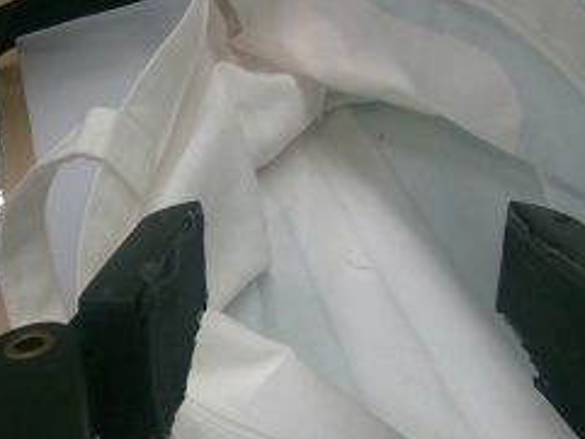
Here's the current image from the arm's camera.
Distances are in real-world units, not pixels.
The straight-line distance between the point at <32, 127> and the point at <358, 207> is 246 millimetres.
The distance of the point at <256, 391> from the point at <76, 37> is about 389 millimetres.
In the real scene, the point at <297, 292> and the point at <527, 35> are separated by 148 millimetres, point to point.
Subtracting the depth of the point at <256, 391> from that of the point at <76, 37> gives 282 millimetres.
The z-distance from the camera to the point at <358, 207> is 280 millimetres.
